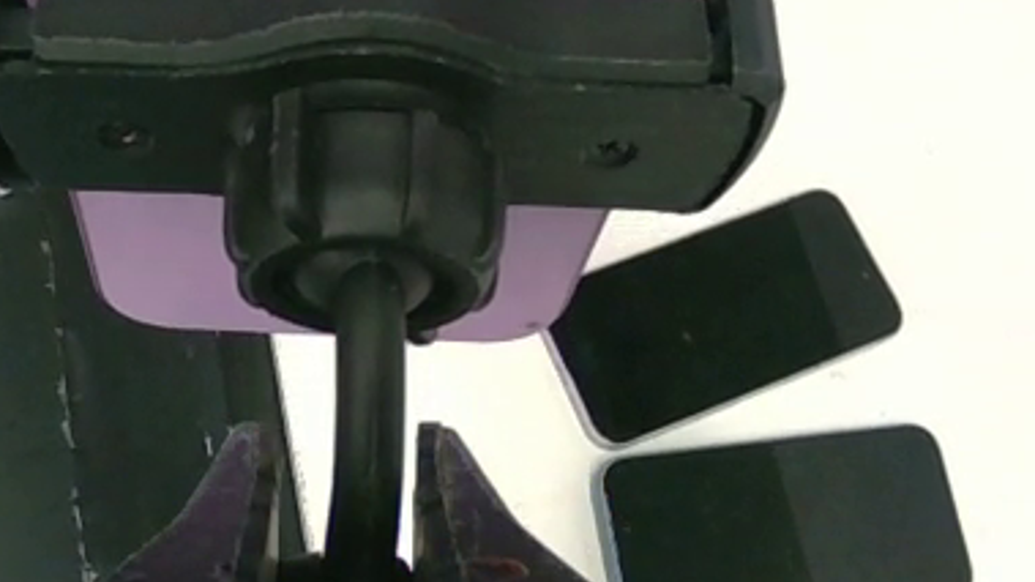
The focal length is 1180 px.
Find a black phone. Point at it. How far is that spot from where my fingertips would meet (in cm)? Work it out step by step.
Where the fingertips would meet: pixel (359, 450), depth ≈ 14.9 cm
Black phone: pixel (733, 310), depth ≈ 48.7 cm
Forward = object depth - fingertip depth = 48.7 - 14.9 = 33.8 cm
Right of the fingertips ≈ 15.1 cm
Down from the fingertips ≈ -1.7 cm
Distance = √(forward² + right² + down²) = √(33.8² + 15.1² + (-1.7)²) = 37.1 cm
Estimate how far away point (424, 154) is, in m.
0.119
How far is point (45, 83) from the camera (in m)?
0.122
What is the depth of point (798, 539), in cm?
46.0
